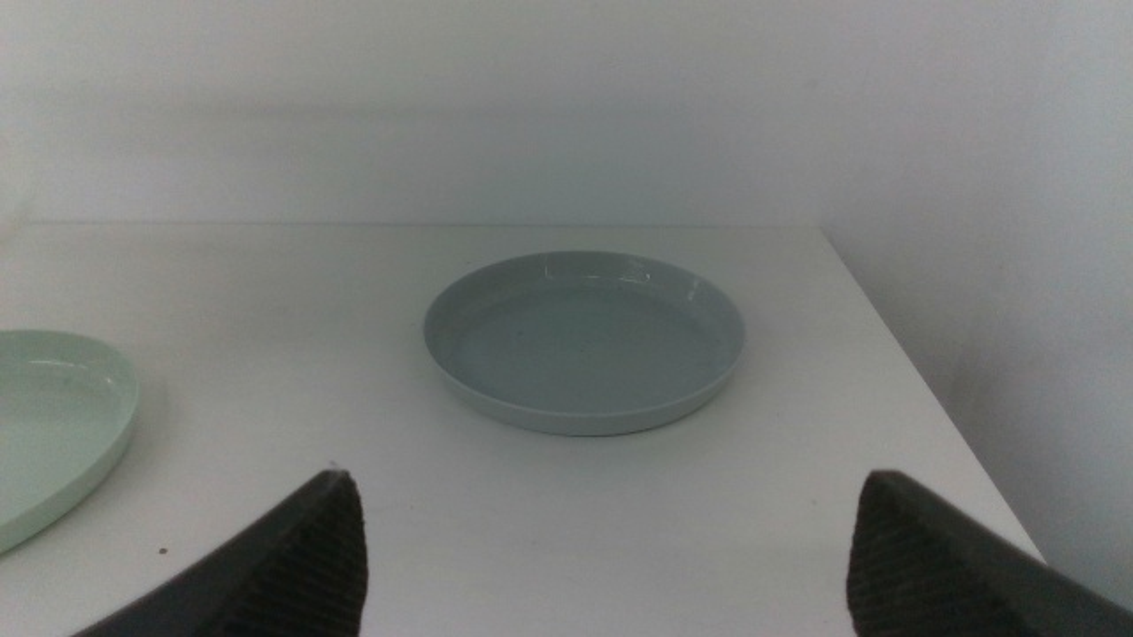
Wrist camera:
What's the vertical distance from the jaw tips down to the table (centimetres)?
17.0 centimeters
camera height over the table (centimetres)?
25.6 centimeters
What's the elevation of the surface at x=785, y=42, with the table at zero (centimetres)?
14.5 centimeters
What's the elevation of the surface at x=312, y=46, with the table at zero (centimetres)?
13.1 centimeters
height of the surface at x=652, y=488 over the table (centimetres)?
0.0 centimeters
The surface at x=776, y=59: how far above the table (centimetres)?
13.2 centimeters
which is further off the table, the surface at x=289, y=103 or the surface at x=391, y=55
The surface at x=391, y=55
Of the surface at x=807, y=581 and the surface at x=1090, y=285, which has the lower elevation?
The surface at x=807, y=581
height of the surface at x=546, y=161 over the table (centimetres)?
5.0 centimeters
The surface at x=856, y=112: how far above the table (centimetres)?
9.6 centimeters
